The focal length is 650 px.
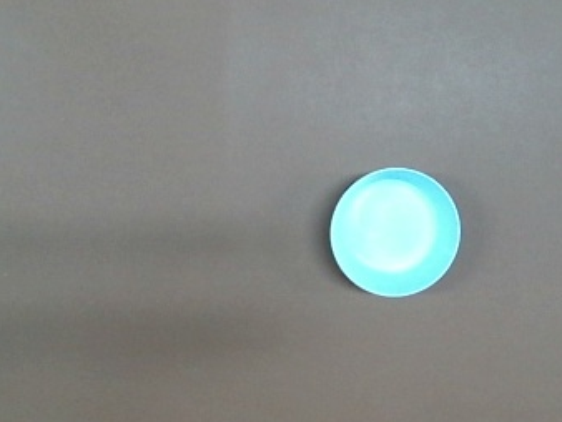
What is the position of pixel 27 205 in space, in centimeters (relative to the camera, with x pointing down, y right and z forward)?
(-0.5, -24.7, 64.5)

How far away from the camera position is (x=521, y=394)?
64.6cm

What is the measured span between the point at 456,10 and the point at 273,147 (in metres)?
0.215

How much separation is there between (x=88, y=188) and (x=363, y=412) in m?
0.357

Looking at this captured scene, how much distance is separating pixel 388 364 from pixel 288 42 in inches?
13.19

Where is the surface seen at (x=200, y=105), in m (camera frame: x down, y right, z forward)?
(-0.100, -0.076, 0.626)

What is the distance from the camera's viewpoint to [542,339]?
64.0 cm

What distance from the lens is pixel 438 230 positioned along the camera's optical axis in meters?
0.607

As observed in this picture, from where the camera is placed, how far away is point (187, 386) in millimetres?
658

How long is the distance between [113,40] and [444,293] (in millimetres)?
404

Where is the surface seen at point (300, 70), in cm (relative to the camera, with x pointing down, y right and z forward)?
(-13.4, 1.9, 62.1)

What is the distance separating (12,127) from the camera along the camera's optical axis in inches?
25.05

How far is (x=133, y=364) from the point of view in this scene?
0.658 m

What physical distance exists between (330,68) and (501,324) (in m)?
0.309

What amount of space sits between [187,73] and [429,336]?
0.353 m

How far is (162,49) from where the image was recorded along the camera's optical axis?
0.620 meters

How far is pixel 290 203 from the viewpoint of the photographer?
2.090ft

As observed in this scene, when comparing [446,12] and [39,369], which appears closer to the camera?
[446,12]

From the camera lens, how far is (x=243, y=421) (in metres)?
0.658
